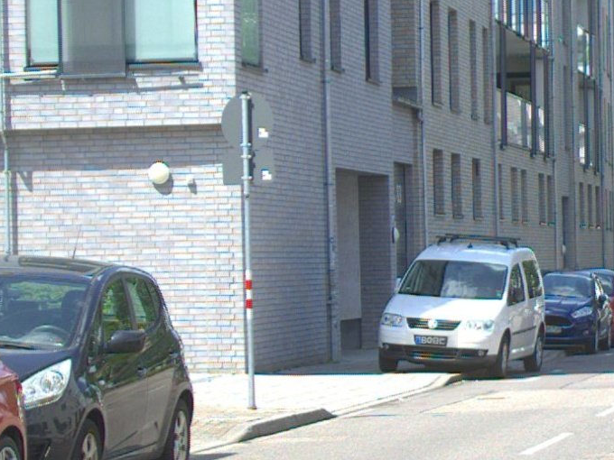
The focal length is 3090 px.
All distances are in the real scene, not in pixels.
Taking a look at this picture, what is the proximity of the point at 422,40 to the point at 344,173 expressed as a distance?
35.4ft

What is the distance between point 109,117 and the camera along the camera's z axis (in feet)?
134

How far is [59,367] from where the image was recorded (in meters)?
19.9

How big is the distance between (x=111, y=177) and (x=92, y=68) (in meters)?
1.46

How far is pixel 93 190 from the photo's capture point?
4120 centimetres

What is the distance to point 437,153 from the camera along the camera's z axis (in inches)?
2231

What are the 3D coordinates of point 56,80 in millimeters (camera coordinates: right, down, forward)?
(-3313, -1959, 41079)

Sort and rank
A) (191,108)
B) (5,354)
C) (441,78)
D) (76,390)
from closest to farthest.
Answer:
(5,354), (76,390), (191,108), (441,78)

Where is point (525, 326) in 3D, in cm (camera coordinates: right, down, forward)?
(300, 131, 4236)

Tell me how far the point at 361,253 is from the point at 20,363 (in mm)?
35605

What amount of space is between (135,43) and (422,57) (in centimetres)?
1654

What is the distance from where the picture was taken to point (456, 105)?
58.7m

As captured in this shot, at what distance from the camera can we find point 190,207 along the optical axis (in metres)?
41.0

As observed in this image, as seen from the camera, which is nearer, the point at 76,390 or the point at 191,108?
the point at 76,390

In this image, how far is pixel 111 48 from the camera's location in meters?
41.0

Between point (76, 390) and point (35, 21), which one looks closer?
point (76, 390)

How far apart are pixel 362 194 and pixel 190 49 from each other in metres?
13.0

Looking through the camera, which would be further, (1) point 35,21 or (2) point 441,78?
(2) point 441,78

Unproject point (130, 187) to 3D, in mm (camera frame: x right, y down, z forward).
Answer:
(-2335, -564, 41103)

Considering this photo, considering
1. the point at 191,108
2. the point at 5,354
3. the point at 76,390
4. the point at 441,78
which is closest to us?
the point at 5,354

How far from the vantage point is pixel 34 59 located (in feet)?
135

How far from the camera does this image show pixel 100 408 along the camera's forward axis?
64.8 feet

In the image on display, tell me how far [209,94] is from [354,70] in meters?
6.78
